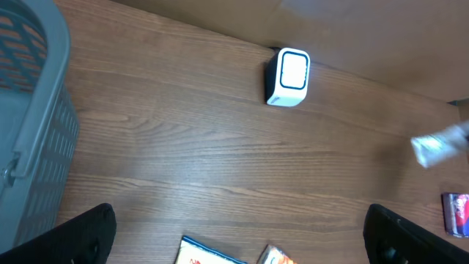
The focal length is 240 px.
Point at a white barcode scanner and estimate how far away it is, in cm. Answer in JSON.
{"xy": [287, 69], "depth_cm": 55.4}
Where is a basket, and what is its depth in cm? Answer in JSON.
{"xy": [38, 114], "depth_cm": 20.1}
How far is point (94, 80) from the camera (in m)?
0.469
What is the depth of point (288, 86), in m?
0.559
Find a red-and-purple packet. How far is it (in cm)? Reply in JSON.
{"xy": [455, 200], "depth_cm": 75.4}
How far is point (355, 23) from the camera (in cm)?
54.4
